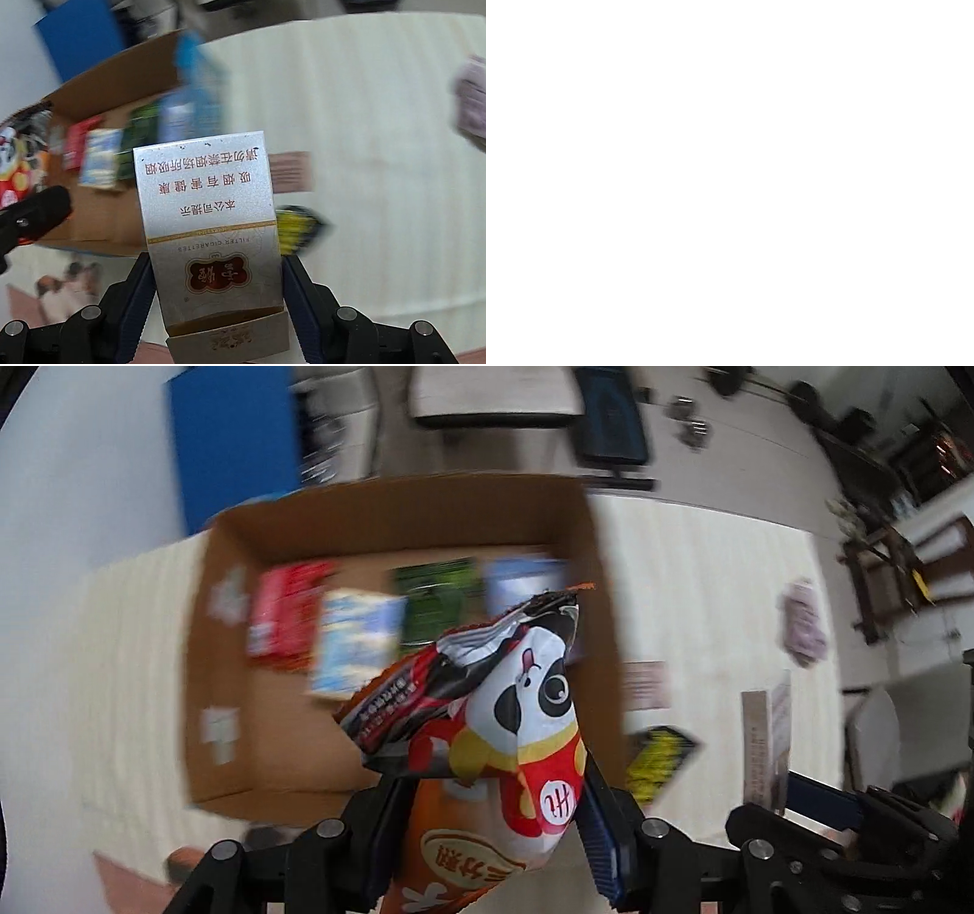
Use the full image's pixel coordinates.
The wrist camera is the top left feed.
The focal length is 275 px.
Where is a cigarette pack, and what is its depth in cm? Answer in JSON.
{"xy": [207, 216], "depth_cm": 11.3}
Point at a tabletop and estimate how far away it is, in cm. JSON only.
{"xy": [399, 154], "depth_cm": 26.1}
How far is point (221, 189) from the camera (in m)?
0.115
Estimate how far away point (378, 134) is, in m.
0.273
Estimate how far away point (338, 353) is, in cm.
6.2
